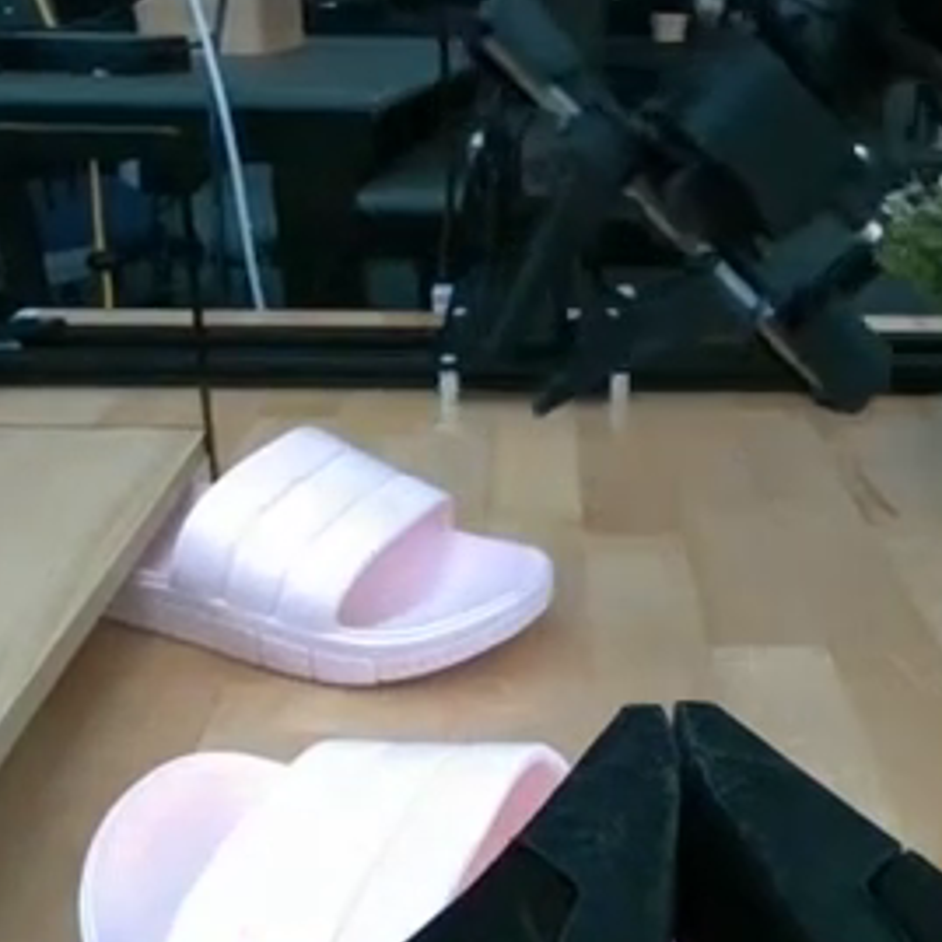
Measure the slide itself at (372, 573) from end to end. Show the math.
Physical size ≈ 13.7 cm
Edges: (188, 514), (527, 624)
Size in pixels = √((527 - 188)² + (624 - 514)²) = 356 px
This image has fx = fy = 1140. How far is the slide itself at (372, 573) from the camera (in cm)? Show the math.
Distance from the camera = focal length × physical size / size in pixels = 1140 × 13.7 / 356 = 43.9 cm
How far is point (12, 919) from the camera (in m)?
0.326
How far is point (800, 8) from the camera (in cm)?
35.2
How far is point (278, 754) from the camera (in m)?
0.397
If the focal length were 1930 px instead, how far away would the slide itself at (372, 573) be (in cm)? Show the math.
Distance from the camera = focal length × physical size / size in pixels = 1930 × 13.7 / 356 = 74.3 cm
